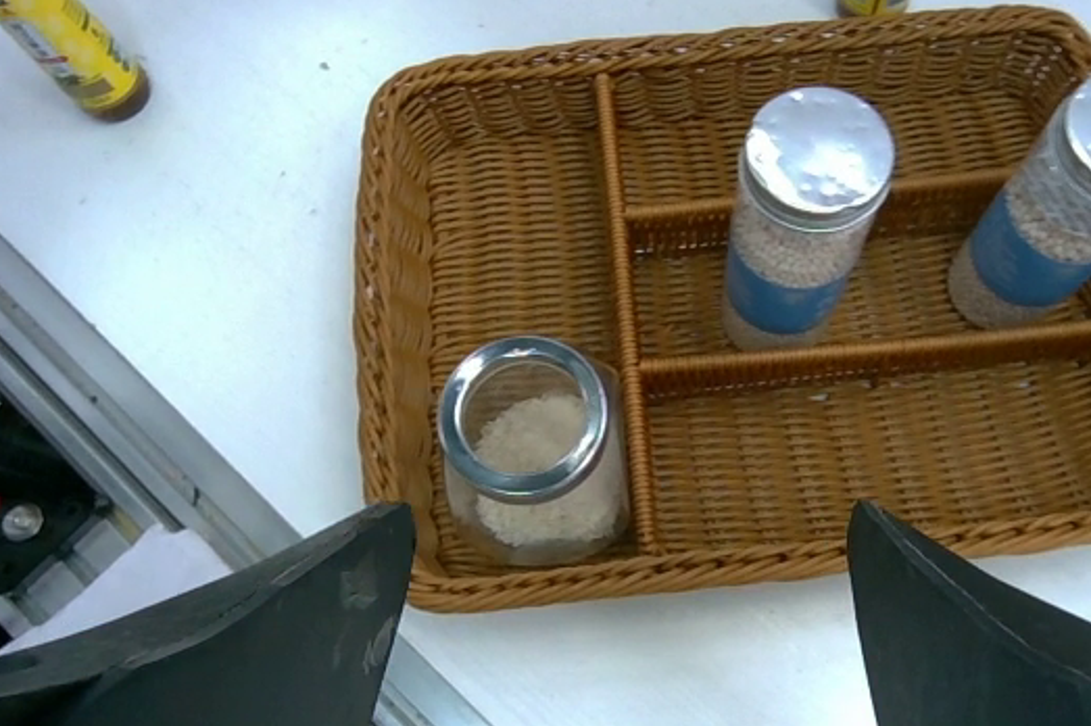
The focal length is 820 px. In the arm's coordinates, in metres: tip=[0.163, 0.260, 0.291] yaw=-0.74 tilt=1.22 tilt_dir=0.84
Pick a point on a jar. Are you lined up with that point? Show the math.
Jar: at (532, 445)
Where the gripper would land, going straight down: (663, 645)
Gap right in the image: about -0.051 m
Gap up in the image: about 0.070 m
Image right, in the arm's axes = (cos(yaw), sin(yaw)) = (cos(-0.74), sin(-0.74)) = (0.738, -0.674)
Image up, in the arm's axes = (-sin(yaw), cos(yaw)) = (0.674, 0.738)
Move = gap right * image right + gap up * image up = -0.051 * (0.738, -0.674) + 0.070 * (0.674, 0.738) = (0.010, 0.086) m
Target = tip + move = (0.163, 0.260) + (0.010, 0.086) = (0.173, 0.346) m
Length of the move = sqrt(0.010^2 + 0.086^2) = 0.087 m
Lined up (within 0.02 m)? 0.087 >= 0.02, so no
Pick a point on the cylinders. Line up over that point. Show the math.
Cylinders: at (806, 213)
Where the gripper would land, going straight down: (663, 645)
Gap right in the image: about 0.057 m
Gap up in the image: about 0.145 m
Image right, in the arm's axes = (cos(yaw), sin(yaw)) = (cos(-0.74), sin(-0.74)) = (0.738, -0.674)
Image up, in the arm's axes = (-sin(yaw), cos(yaw)) = (0.674, 0.738)
Move = gap right * image right + gap up * image up = 0.057 * (0.738, -0.674) + 0.145 * (0.674, 0.738) = (0.140, 0.069) m
Target = tip + move = (0.163, 0.260) + (0.140, 0.069) = (0.303, 0.329) m
Length of the move = sqrt(0.140^2 + 0.069^2) = 0.156 m
Lined up to begin with (within 0.02 m)? 0.156 >= 0.02, so no
